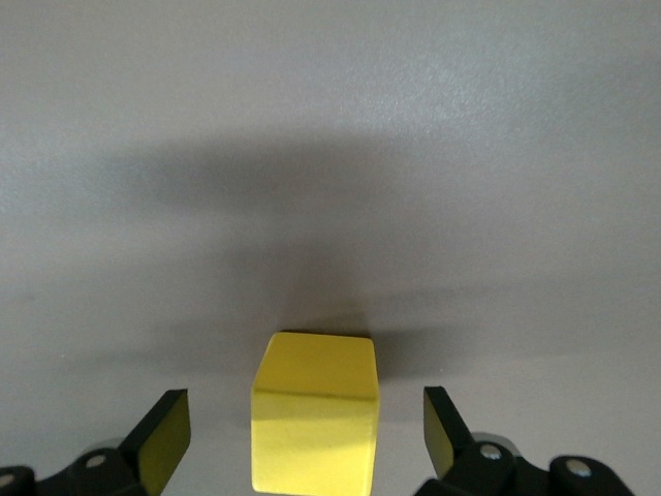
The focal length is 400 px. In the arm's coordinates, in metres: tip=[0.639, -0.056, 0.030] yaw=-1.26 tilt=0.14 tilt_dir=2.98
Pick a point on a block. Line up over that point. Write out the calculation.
Block: pixel (315, 388)
Spot straight below the gripper: (306, 395)
Gap right in the image ≈ 0.005 m
Gap up in the image ≈ 0.008 m
Image right, in the arm's axes = (cos(yaw), sin(yaw)) = (cos(-1.26), sin(-1.26)) = (0.306, -0.952)
Image up, in the arm's axes = (-sin(yaw), cos(yaw)) = (0.952, 0.306)
Move = gap right * image right + gap up * image up = 0.005 * (0.306, -0.952) + 0.008 * (0.952, 0.306) = (0.009, -0.002) m
Goal = tip + move = (0.639, -0.056) + (0.009, -0.002) = (0.648, -0.058) m
Length of the move = sqrt(0.009^2 + (-0.002)^2) = 0.009 m
Lined up before the move (within 0.02 m)? 0.009 < 0.02, so yes
